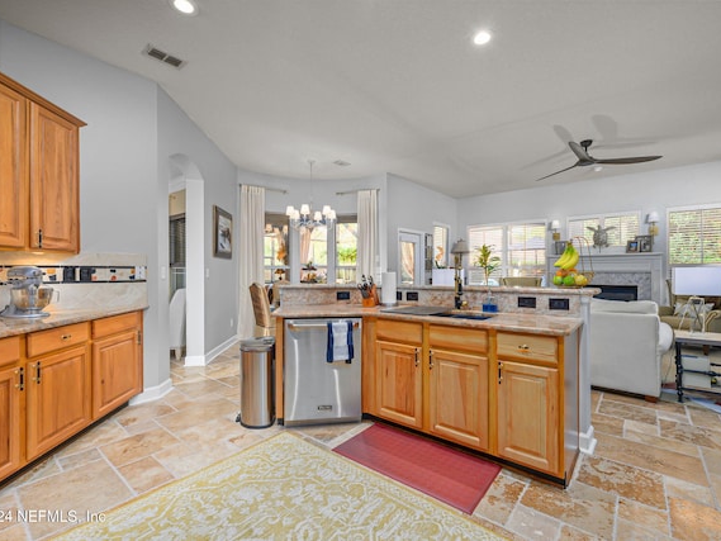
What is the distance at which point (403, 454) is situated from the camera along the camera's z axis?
7.39ft

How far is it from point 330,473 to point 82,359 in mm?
1960

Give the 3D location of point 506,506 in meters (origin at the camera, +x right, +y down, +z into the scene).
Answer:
(0.77, 1.25, 1.74)

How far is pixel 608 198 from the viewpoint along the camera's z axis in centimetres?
649

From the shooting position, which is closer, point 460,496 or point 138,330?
point 460,496

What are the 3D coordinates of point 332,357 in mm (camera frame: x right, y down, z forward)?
(-209, 674, 2571)

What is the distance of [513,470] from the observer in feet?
6.72

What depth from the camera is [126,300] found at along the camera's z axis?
308 cm

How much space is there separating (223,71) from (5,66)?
152 cm

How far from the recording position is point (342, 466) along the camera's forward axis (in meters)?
2.10

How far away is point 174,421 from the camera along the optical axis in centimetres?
280

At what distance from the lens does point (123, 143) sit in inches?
121

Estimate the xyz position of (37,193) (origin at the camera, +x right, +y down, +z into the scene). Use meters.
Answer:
(-2.26, -0.54, 2.42)

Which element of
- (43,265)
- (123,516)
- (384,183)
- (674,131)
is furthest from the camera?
(384,183)

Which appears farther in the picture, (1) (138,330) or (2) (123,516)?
(1) (138,330)

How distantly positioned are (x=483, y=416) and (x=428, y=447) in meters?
0.49

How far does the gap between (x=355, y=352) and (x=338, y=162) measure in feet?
12.5

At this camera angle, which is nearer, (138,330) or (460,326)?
(460,326)

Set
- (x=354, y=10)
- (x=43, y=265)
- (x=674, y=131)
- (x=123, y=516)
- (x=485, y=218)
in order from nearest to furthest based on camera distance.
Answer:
(x=123, y=516) → (x=354, y=10) → (x=43, y=265) → (x=674, y=131) → (x=485, y=218)

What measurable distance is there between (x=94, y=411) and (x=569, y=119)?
546 cm

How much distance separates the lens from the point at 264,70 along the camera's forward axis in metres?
3.00

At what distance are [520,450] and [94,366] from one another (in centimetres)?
303

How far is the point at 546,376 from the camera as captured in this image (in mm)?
1875
